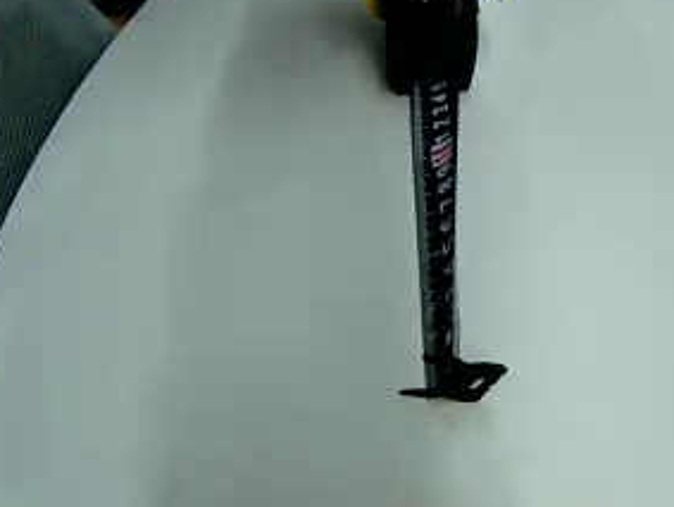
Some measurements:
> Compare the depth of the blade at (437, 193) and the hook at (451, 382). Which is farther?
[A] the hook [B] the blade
B
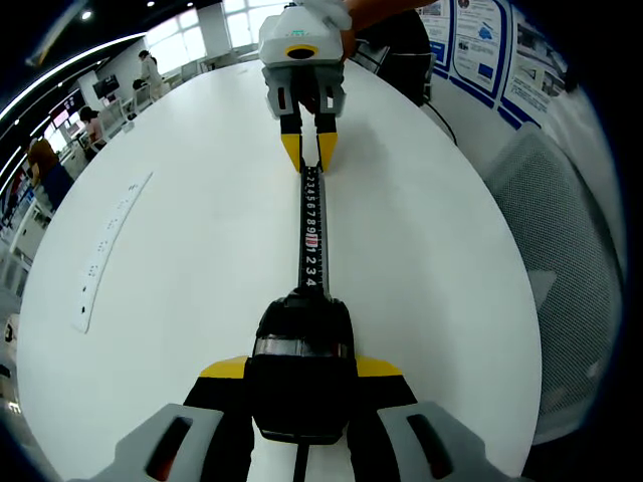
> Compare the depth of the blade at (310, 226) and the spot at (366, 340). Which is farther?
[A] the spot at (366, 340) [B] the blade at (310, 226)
B
